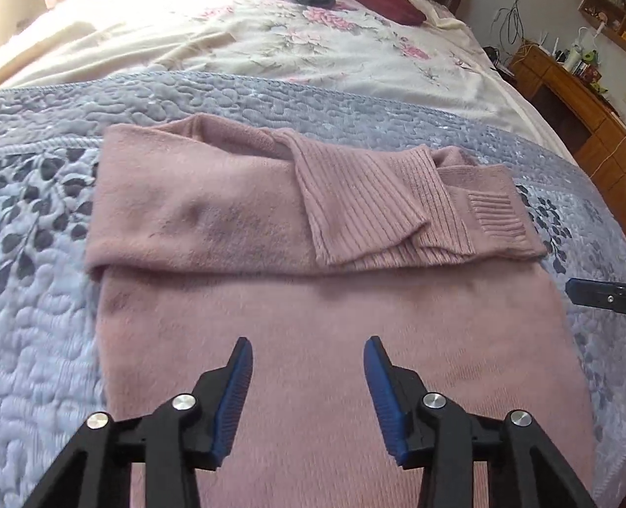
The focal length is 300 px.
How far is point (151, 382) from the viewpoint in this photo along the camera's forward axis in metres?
0.142

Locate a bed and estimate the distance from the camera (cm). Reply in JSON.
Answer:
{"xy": [480, 78], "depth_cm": 68.5}

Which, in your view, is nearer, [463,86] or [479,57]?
[463,86]

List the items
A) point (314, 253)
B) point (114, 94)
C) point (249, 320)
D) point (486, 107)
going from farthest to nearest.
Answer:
1. point (486, 107)
2. point (114, 94)
3. point (314, 253)
4. point (249, 320)

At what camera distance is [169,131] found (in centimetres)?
26.1

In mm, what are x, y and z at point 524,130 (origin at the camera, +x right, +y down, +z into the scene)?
(539, -321, 586)

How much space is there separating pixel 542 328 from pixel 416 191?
20.8 cm

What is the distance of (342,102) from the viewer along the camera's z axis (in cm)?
41.6

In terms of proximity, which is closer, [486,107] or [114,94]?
[114,94]

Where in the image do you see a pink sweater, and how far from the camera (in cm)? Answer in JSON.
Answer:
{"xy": [308, 324], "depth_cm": 20.0}

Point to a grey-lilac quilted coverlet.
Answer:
(12, 324)

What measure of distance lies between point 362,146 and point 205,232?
0.247 m

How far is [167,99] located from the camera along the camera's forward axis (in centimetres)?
29.4

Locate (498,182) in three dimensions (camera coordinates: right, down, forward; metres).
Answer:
(0.263, -0.105, 0.364)

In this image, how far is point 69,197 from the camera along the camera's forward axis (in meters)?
0.195

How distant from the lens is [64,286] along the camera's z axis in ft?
0.528

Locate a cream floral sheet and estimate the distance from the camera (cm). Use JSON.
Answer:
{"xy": [333, 48], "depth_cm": 53.4}

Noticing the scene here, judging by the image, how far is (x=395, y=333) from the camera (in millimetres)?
214

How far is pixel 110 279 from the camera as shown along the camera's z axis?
160 mm

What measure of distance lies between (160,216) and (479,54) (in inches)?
56.05

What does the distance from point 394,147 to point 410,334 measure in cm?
27.2
